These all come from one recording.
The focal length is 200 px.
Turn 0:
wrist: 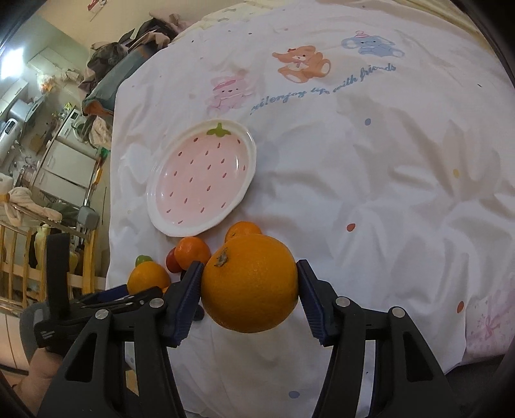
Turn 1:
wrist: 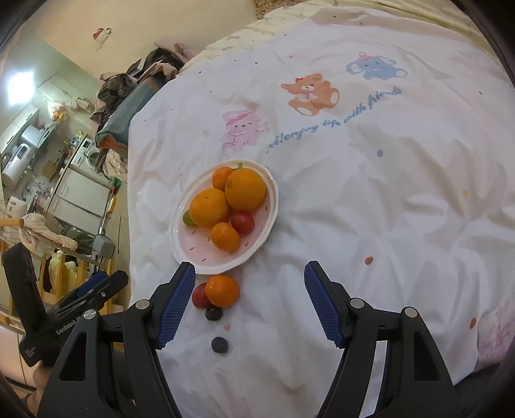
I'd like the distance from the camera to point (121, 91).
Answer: 62.6 cm
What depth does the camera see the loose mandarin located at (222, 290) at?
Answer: 22.8 cm
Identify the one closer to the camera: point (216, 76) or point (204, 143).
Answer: point (204, 143)
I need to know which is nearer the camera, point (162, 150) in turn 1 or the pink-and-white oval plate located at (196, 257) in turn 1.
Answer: the pink-and-white oval plate located at (196, 257) in turn 1
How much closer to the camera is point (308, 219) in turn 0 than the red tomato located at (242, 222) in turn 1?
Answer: 7.2 cm
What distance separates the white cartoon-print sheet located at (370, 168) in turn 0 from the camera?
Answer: 18.7 cm
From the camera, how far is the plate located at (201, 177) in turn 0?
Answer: 30.3 cm
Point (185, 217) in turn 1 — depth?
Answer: 32.3 cm
